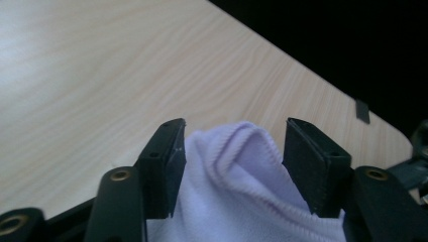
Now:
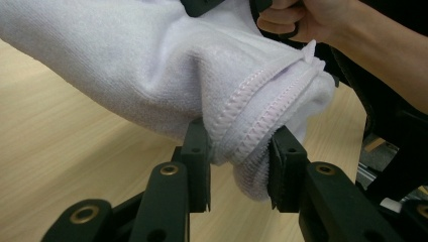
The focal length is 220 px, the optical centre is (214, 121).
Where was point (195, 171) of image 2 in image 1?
on the gripper
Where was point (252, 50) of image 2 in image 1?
out of view
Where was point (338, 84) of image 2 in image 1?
[368, 116]
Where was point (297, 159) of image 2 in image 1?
on the gripper
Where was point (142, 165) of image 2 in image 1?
out of view
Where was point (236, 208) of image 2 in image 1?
out of view
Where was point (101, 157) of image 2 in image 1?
out of view
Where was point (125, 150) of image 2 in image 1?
out of view
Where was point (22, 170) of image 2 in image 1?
out of view
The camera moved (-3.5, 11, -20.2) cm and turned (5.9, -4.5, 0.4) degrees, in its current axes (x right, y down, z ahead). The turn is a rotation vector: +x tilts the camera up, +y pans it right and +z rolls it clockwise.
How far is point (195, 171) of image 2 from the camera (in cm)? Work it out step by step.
Match in image 1: it moves with the camera, so can't triangulate
Depth by eye ≈ 7.4 cm
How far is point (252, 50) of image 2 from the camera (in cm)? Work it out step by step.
Match in image 1: out of view, so can't triangulate
Depth by eye ≈ 9.6 cm
